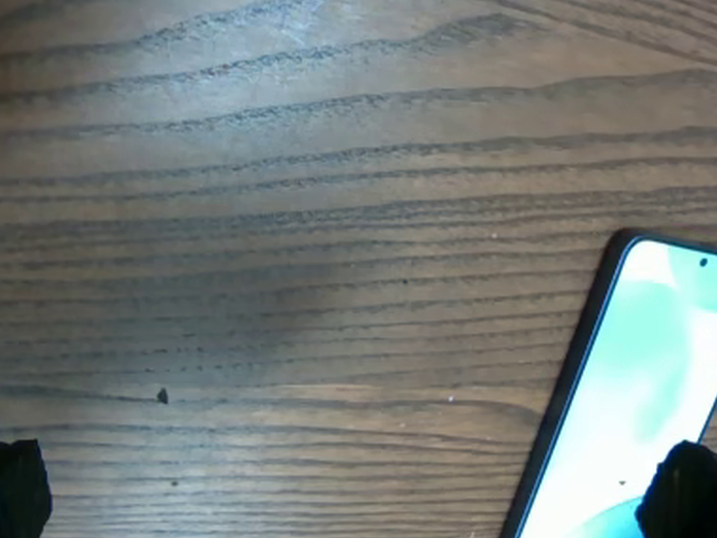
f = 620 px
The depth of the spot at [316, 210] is 17.4 centimeters.
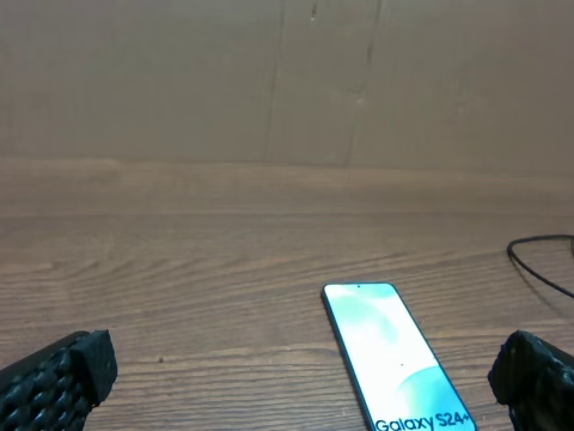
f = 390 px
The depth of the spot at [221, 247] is 41.7 centimeters.
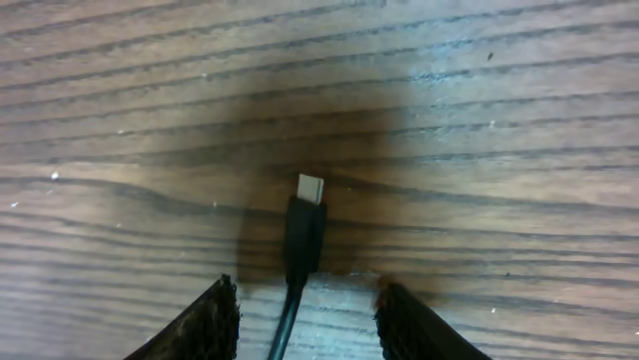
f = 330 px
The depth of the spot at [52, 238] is 11.3 centimeters.
